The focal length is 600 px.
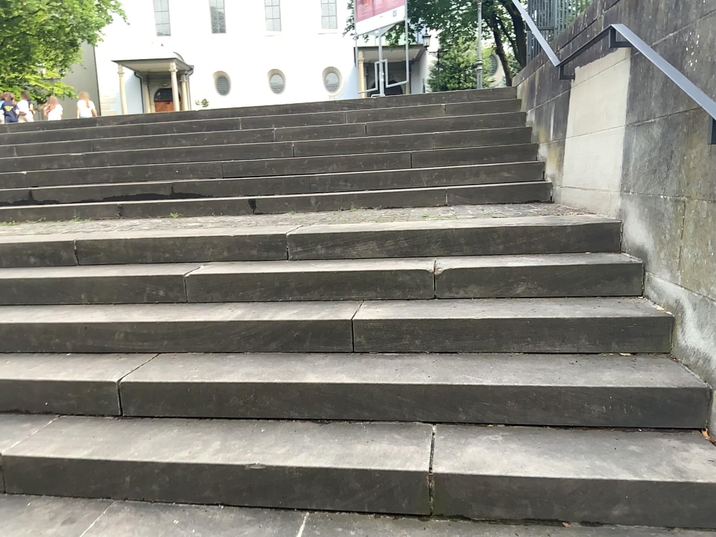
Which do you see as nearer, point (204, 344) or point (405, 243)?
point (204, 344)

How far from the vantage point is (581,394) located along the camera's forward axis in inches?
78.0

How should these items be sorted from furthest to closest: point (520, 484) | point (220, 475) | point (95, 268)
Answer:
point (95, 268) > point (220, 475) > point (520, 484)

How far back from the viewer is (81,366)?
2.44 m

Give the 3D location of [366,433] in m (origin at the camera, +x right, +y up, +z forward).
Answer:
(0.05, -0.56, 2.04)

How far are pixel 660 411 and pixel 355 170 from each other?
332 centimetres

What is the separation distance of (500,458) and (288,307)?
4.10 feet

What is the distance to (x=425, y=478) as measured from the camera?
1.77m

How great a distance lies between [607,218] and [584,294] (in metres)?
0.51

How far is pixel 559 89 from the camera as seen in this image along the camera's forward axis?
4.01 m

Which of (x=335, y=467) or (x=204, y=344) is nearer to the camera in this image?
(x=335, y=467)

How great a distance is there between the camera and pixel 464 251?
2.88 meters

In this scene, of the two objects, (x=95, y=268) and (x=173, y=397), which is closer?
(x=173, y=397)

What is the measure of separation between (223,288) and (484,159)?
2622mm

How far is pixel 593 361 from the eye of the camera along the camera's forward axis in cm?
216

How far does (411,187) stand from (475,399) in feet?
8.73

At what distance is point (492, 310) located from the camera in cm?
253

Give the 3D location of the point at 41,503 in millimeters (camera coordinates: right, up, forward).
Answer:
(-1036, -785, 1995)

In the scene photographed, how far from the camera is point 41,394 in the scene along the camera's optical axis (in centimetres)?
237

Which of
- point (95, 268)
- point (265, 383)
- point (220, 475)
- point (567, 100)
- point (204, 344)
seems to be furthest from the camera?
point (567, 100)

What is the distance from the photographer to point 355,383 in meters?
2.11

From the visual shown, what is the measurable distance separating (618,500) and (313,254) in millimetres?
1869

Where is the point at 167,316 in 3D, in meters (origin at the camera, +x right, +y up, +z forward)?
(-0.85, -0.22, 2.77)
